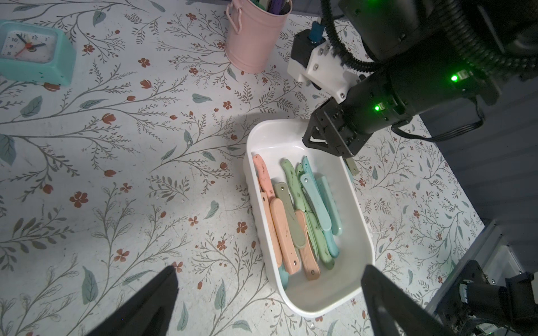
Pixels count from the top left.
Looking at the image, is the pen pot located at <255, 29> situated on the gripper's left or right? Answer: left
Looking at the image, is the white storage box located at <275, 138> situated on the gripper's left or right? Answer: right
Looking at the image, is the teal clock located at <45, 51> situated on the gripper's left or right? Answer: left
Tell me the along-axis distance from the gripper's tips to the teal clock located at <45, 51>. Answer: around 20.7 cm
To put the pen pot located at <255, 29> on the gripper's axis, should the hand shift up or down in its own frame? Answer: up
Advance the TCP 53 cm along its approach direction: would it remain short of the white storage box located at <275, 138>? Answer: no
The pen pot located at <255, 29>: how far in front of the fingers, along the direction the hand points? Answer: around 30.8 cm
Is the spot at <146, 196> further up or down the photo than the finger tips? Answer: up
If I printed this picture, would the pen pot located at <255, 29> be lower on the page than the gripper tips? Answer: no
